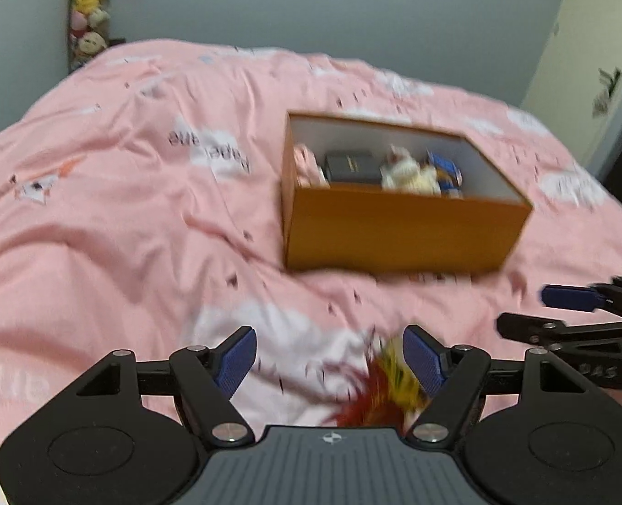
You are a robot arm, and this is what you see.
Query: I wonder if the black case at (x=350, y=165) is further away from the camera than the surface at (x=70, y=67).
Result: No
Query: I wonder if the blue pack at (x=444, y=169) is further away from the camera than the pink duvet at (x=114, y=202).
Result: Yes
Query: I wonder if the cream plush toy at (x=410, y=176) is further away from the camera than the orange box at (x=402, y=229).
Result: Yes
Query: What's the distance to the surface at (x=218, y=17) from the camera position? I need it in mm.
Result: 1669
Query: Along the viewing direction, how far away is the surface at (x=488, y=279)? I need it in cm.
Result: 41.6
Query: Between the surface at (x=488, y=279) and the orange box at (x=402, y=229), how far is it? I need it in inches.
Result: 6.4
